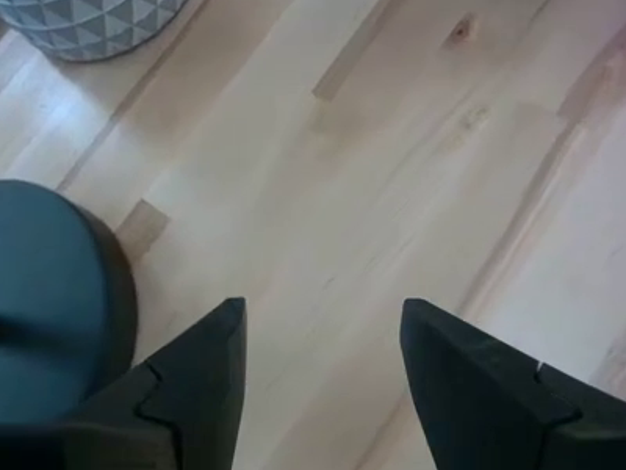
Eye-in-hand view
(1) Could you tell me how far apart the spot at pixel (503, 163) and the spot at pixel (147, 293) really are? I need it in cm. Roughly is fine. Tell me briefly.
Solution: Around 18 cm, point to point.
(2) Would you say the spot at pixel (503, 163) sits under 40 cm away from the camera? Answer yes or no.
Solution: yes
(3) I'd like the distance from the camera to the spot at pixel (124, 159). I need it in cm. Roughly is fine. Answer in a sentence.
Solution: I'd estimate 27 cm.
